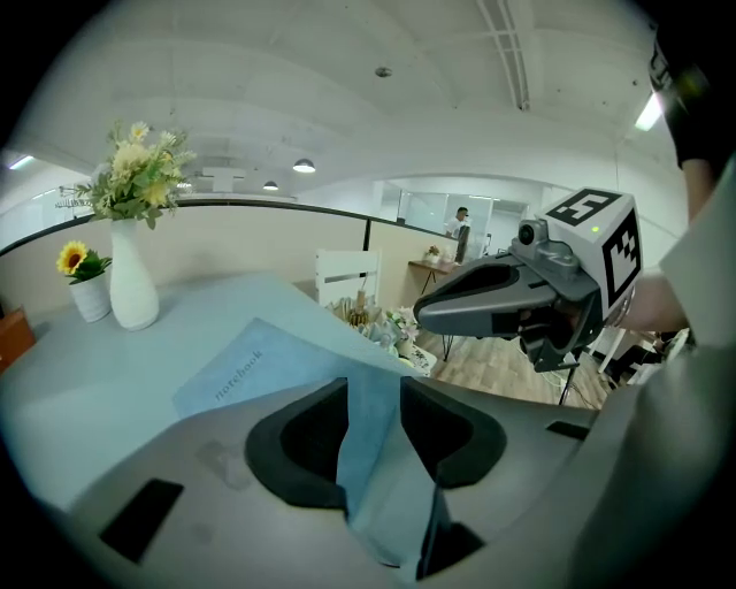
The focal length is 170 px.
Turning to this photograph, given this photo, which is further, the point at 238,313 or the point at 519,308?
the point at 238,313

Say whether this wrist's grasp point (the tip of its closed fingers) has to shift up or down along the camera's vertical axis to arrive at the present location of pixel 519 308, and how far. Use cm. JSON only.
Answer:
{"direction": "up", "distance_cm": 4.3}

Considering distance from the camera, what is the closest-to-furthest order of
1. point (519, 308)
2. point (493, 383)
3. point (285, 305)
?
point (519, 308), point (285, 305), point (493, 383)

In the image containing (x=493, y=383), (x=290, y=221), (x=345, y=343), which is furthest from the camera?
(x=493, y=383)

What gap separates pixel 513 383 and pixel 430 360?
3.740ft

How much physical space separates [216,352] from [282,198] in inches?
234.26

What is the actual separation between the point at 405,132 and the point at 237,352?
14.123 ft

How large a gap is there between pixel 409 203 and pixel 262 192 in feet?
14.525

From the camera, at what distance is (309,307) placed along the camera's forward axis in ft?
1.255

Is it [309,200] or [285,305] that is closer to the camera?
[285,305]

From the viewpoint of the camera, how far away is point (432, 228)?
456.2 centimetres

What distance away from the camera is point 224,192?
357.3 cm

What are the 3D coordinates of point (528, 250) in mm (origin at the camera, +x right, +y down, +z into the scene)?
(135, -37, 118)

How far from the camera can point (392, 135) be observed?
2.909m

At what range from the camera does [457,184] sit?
3524mm

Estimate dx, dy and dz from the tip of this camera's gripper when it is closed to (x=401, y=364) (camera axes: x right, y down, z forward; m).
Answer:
(0.038, 0.055, 0.142)

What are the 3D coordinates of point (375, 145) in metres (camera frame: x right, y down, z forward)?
(0.079, -3.325, 3.205)

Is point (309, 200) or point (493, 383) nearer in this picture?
point (493, 383)

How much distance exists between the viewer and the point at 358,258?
0.758 metres

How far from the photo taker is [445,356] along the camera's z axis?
139.7 centimetres

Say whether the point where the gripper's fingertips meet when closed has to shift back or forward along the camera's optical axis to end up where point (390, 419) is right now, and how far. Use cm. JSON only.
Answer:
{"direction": "forward", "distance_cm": 5.1}

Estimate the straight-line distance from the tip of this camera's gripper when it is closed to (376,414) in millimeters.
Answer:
95

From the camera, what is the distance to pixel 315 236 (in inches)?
29.34

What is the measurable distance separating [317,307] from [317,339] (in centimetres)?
12.4

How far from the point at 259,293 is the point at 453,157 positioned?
359.1 centimetres

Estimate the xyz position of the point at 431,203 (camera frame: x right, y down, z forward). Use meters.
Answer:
(1.677, -2.536, 4.409)

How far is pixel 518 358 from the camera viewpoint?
1.460 meters
